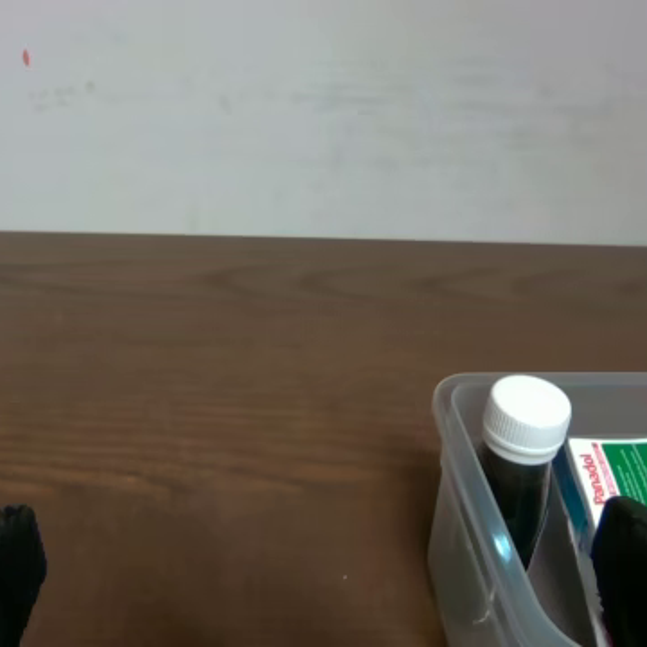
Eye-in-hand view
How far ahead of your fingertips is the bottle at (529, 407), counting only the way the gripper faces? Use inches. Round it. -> 4 inches
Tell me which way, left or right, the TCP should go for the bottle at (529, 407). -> right
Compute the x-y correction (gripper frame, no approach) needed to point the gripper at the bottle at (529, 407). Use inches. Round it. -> right: 3 inches, down: 2 inches
